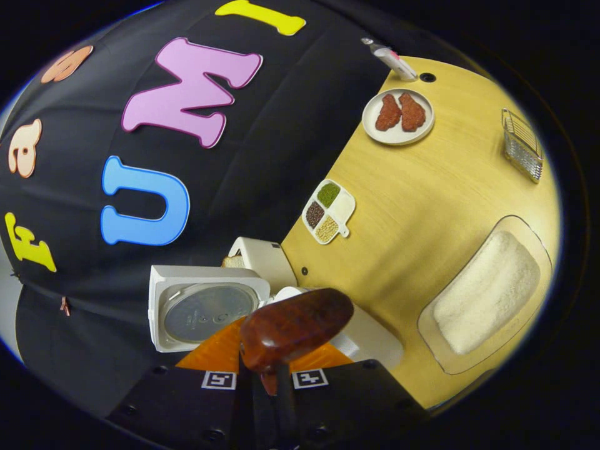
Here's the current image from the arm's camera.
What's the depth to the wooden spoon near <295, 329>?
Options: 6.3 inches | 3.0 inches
3.0 inches
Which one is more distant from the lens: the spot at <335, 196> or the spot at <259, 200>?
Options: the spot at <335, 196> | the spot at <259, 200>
the spot at <259, 200>
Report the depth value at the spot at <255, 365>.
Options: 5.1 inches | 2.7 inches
2.7 inches
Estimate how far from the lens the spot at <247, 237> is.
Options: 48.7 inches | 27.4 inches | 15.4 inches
27.4 inches
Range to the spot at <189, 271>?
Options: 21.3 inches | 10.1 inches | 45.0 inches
10.1 inches
